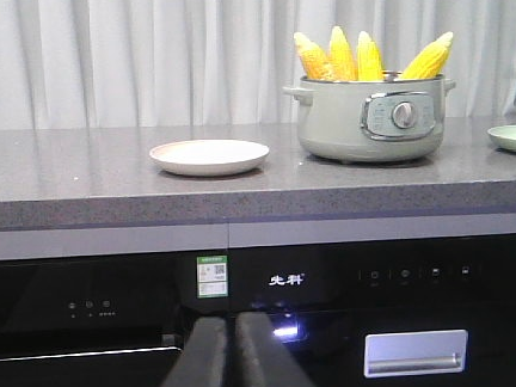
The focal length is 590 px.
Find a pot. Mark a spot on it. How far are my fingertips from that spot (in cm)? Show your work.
Where the fingertips would meet: at (229, 353), depth ~ 12.0 cm
Pot: at (389, 118), depth ~ 89.1 cm
Forward = object depth - fingertip depth = 89.1 - 12.0 = 77.1 cm
Right of the fingertips ~ 24.3 cm
Down from the fingertips ~ -16.1 cm
Total distance = sqrt(forward**2 + right**2 + down**2) = sqrt(77.1**2 + 24.3**2 + (-16.1)**2) = 82.4 cm
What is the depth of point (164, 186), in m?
0.85
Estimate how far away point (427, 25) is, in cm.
137.7
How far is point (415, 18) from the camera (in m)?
1.39
